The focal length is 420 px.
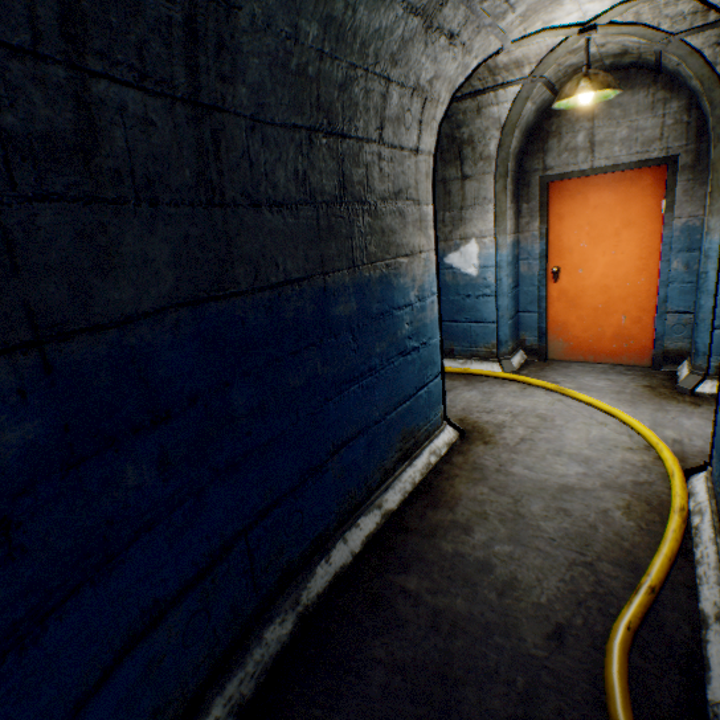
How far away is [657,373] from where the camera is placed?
184 inches

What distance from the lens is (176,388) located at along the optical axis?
4.69ft

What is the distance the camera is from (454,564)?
7.71ft

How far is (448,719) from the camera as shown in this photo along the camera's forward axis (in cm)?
163

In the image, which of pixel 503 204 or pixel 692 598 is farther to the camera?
pixel 503 204

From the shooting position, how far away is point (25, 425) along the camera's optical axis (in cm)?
100

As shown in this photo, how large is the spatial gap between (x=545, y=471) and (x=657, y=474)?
2.27 ft

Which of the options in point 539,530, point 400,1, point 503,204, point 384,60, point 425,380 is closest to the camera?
point 400,1

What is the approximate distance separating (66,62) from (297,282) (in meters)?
1.11

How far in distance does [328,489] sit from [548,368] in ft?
12.4

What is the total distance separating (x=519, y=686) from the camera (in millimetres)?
1729

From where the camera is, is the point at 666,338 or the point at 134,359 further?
the point at 666,338

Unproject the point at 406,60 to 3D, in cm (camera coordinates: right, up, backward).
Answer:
(26, 170, -235)

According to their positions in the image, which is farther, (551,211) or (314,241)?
(551,211)

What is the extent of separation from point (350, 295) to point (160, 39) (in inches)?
54.2

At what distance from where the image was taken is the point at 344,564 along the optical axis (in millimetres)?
2348

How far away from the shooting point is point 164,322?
54.1 inches

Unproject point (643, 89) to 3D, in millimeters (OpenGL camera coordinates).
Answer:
(2753, 2640, -4133)

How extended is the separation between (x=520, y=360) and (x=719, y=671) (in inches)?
154

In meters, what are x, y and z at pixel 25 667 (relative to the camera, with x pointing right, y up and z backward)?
(-0.80, -0.73, -1.01)

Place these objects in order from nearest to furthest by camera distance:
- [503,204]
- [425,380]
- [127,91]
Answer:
[127,91] → [425,380] → [503,204]

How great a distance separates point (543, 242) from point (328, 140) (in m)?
3.73

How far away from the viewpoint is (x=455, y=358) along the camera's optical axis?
5390mm
